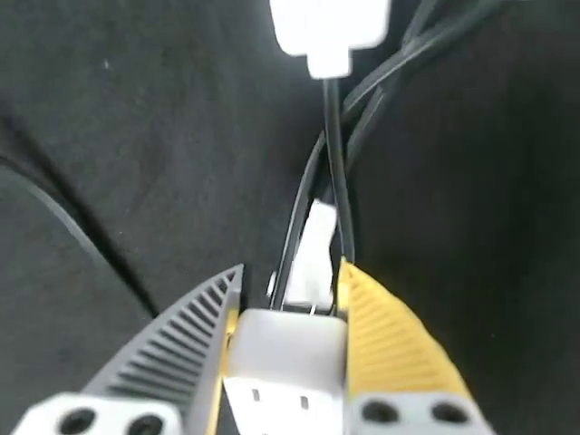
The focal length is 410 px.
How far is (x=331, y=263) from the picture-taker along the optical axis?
0.155 m

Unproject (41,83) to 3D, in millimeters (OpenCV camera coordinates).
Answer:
(-74, -40, 128)

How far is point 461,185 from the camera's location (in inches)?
5.65

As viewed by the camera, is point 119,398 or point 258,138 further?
point 258,138

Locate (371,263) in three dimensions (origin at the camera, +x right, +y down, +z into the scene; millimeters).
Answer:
(35, 19, 159)

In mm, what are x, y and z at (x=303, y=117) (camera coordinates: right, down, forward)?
(7, -31, 132)

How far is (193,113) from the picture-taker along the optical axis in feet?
0.433

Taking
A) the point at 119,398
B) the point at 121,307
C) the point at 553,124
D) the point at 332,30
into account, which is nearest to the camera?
the point at 119,398

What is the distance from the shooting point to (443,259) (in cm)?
15.8

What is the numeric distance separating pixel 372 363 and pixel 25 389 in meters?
0.180

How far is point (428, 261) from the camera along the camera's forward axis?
0.158m

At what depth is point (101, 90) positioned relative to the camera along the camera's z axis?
0.129m

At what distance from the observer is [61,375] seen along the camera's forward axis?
0.188 meters

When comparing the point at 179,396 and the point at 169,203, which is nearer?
the point at 179,396

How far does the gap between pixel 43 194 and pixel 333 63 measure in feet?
0.354

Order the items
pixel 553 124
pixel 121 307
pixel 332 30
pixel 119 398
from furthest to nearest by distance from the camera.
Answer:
pixel 121 307
pixel 553 124
pixel 332 30
pixel 119 398

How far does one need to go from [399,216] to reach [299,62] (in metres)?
0.064

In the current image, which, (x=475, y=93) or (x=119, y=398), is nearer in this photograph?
(x=119, y=398)

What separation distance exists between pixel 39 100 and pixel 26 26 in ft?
0.070

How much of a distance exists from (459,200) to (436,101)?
0.037 metres

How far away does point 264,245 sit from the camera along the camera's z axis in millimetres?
155

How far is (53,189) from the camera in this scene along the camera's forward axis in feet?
0.475

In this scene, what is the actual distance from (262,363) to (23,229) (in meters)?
0.109
